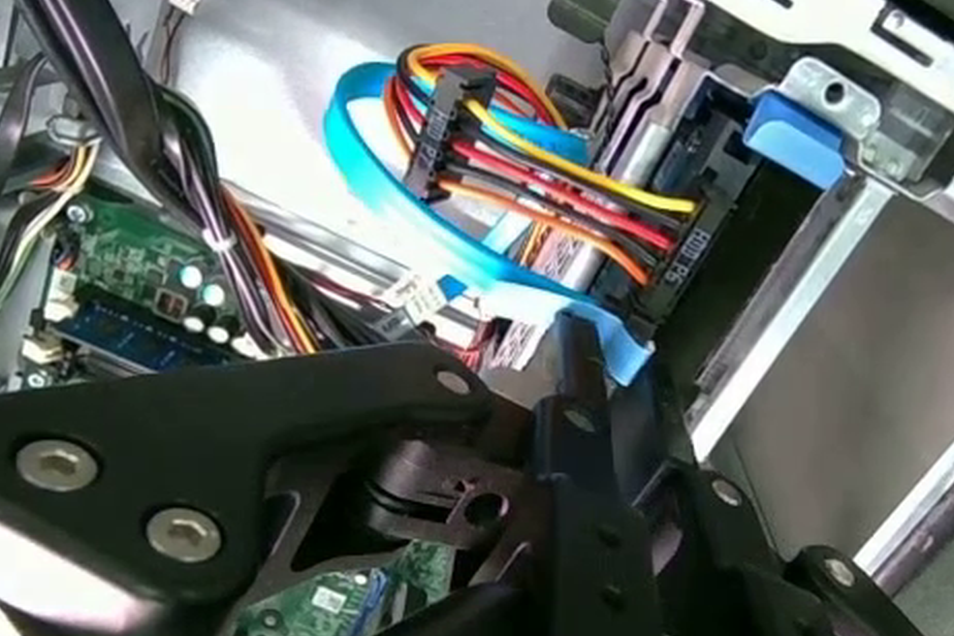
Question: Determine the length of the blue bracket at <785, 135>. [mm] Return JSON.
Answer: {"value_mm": 17}

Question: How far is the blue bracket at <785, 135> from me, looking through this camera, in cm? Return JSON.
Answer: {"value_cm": 13.2}

